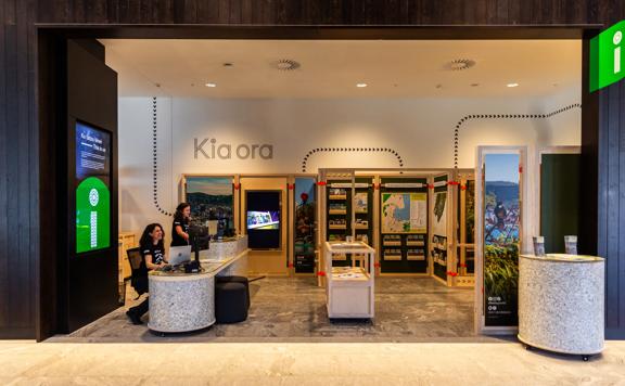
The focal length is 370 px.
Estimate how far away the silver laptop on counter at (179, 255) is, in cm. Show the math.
Endpoints: (169, 255), (191, 255)
True size ≈ 26.7 cm
Size in pixels = 191 - 169 = 22 px
Distance from the camera = focal length × true size / size in pixels = 370 × 26.7 / 22 = 449.0 cm
